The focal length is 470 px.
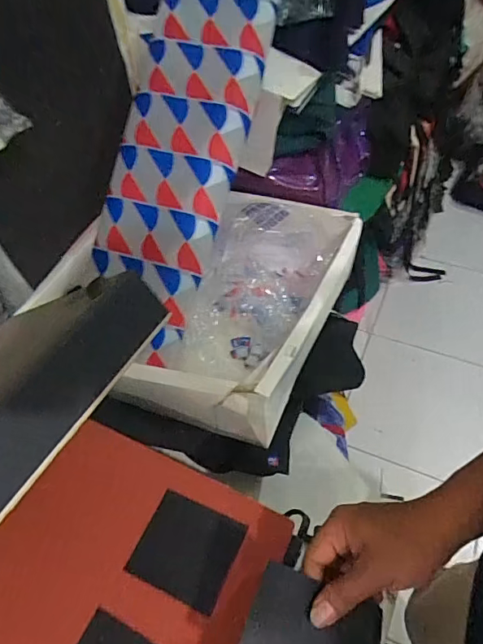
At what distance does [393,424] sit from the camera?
1.328 metres

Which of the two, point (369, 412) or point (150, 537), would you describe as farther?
point (369, 412)

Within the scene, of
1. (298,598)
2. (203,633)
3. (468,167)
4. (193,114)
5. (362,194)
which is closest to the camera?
(298,598)

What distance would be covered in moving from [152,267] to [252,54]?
340mm

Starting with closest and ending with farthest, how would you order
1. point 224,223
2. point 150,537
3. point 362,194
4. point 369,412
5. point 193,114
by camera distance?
point 150,537 → point 193,114 → point 224,223 → point 362,194 → point 369,412

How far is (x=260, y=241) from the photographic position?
83.4 cm

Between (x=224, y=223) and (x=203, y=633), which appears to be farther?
(x=224, y=223)

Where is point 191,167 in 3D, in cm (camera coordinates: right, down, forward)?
(-7.3, -22.6, 68.1)

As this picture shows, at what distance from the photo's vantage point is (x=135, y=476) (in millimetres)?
512

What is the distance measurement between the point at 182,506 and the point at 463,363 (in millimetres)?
1218

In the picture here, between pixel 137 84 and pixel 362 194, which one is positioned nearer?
pixel 137 84

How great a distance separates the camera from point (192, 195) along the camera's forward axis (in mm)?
666

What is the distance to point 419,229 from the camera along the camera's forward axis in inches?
64.39

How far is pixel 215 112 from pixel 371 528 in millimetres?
569

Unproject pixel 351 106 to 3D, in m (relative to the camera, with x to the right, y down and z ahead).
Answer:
(0.201, -0.392, 0.849)

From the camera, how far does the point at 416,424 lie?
1326 millimetres

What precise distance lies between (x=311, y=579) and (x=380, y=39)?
3.071 feet

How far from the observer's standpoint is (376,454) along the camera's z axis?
128.8 cm

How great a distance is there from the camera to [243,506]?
0.497m

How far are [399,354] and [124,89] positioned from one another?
109.6 cm

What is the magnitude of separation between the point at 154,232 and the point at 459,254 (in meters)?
1.369

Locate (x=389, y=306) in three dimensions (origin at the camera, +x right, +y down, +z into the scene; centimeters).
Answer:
(51.4, -5.5, 161.4)

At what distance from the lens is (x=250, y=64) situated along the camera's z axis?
666 mm
